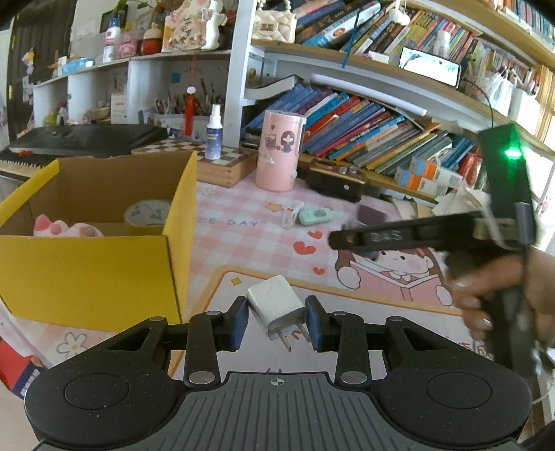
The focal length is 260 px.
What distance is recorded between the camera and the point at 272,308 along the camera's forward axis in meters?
0.135

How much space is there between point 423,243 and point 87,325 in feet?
1.002

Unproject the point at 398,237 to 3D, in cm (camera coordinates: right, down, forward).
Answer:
(7.9, -0.1, 15.8)

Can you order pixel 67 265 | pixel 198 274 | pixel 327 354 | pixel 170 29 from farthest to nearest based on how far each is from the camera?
1. pixel 170 29
2. pixel 198 274
3. pixel 327 354
4. pixel 67 265

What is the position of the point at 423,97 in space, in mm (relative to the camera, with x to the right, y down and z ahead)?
(414, -406, 579)

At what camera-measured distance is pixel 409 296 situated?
0.324m

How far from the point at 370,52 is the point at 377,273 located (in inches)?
19.87

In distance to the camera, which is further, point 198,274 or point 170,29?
point 170,29

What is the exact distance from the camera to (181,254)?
0.234 meters

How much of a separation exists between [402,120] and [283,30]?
14.93 inches

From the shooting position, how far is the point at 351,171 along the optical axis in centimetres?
55.9

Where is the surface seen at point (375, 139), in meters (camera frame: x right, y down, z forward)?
(0.256, -0.263, 0.618)

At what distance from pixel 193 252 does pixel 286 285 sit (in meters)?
0.226

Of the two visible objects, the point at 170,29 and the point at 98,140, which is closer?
the point at 170,29

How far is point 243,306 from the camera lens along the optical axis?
4.97 inches

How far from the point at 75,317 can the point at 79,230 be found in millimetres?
102

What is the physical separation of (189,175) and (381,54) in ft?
1.869

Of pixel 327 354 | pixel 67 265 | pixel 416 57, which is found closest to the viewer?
pixel 67 265

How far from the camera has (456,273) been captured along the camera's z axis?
155mm

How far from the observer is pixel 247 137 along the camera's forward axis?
2.117 ft

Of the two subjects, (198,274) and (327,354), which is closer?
(327,354)

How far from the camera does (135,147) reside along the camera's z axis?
56.5 centimetres

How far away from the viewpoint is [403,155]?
0.616 meters
